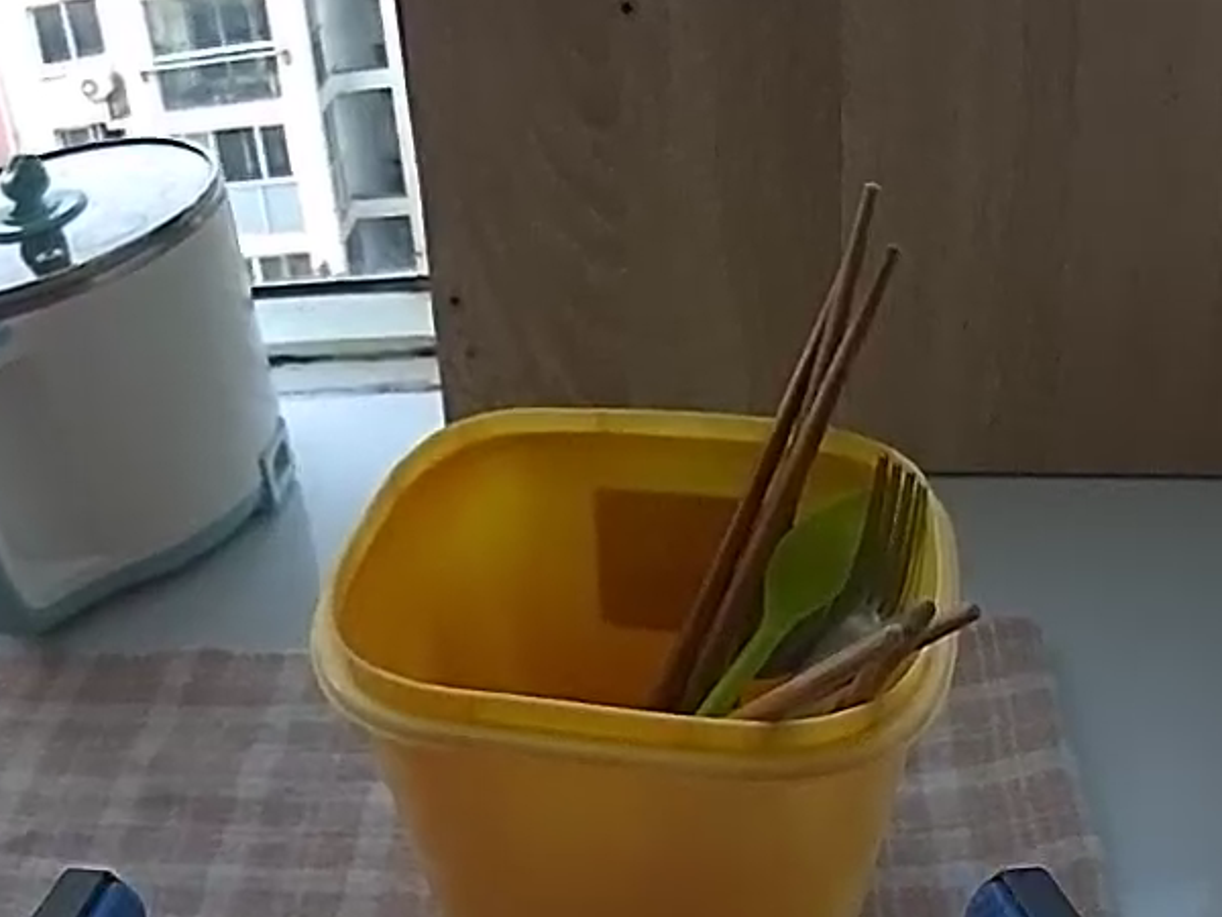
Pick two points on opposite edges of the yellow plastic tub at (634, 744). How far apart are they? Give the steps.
Actual span ~ 14.0 cm
Edge pixels: (324, 587), (893, 810)
Apparent span = sqrt((893 - 324)**2 + (810 - 587)**2) = 611 px
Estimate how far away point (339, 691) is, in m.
0.271
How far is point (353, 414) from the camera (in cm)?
61.8
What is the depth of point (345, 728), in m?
0.445
